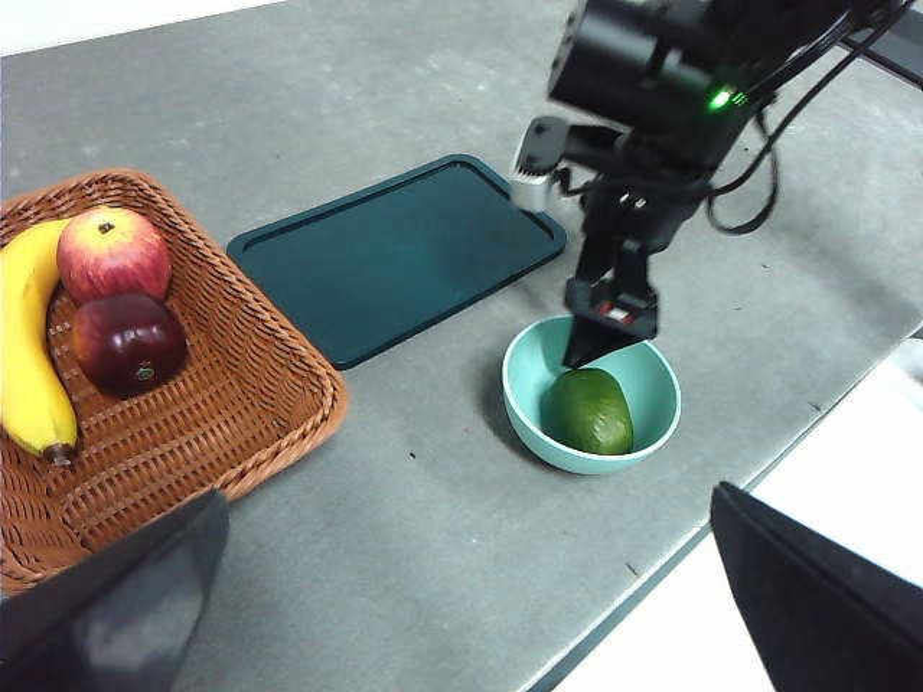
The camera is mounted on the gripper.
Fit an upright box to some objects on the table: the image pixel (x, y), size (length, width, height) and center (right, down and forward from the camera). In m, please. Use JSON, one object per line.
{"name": "turquoise bowl", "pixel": [531, 362], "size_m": [0.120, 0.105, 0.049], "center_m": [0.083, 0.044, 0.455]}

